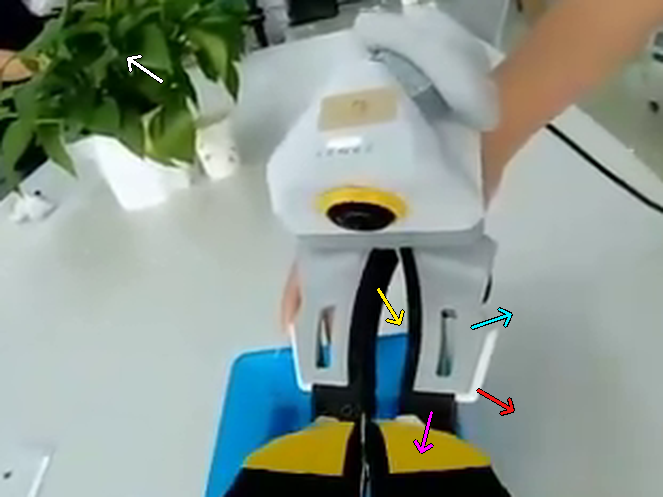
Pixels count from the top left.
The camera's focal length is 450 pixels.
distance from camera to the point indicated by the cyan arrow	303 millimetres
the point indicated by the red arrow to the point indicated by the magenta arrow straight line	175 millimetres
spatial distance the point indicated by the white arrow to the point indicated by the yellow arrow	376 millimetres
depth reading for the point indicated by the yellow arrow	324 millimetres
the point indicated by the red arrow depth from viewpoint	240 millimetres
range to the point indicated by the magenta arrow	96 millimetres
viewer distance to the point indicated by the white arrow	411 millimetres
